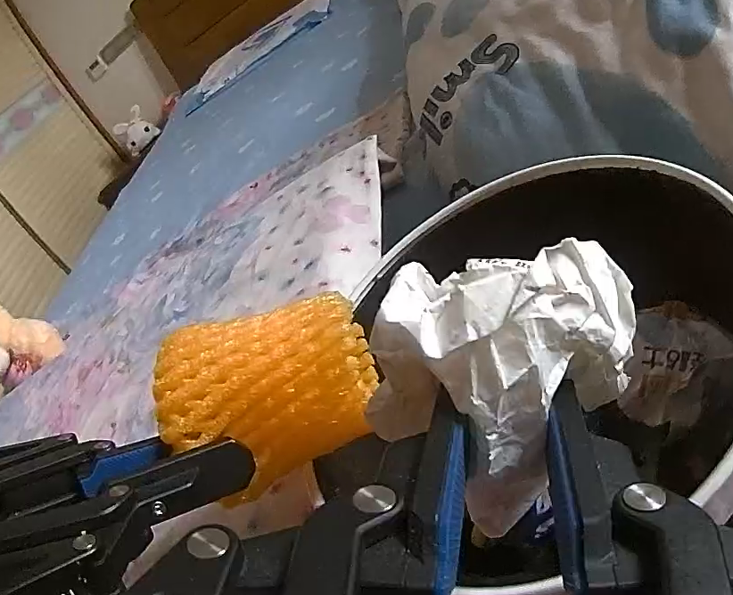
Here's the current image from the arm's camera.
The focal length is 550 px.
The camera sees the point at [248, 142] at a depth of 112 centimeters.
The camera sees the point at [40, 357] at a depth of 80 centimeters.
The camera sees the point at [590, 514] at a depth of 7 centimeters.
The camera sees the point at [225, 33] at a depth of 225 centimeters.
